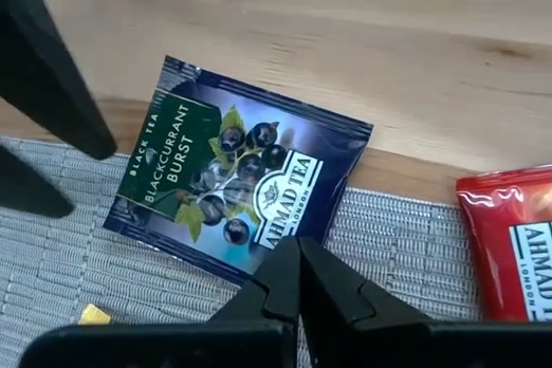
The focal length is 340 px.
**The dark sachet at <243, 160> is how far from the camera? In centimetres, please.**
11.0 cm.

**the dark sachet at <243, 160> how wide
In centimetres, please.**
I'd put it at 7.1 cm.

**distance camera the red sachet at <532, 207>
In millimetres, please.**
Estimated at 90 mm.

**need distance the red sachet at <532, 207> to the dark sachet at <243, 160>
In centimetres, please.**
Straight line: 8.2 cm.

